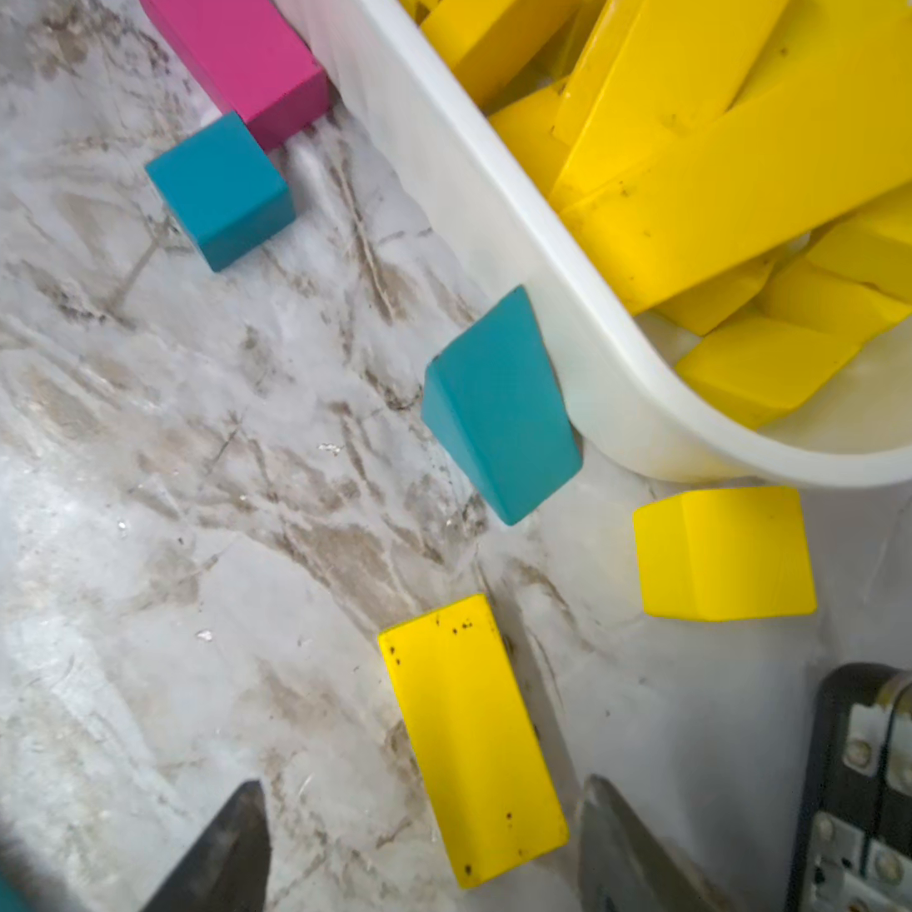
Prompt: Would at least one of these be false in the camera view: 'the chunky yellow block at (723, 550) is right of the gripper', 'the gripper is left of the chunky yellow block at (723, 550)'?
Response: No.

Prompt: If this photo were printed on thin paper and held up to a light, would the short yellow bar look to the left or right of the chunky yellow block at (723, 550) when seen from the back?
Response: Right.

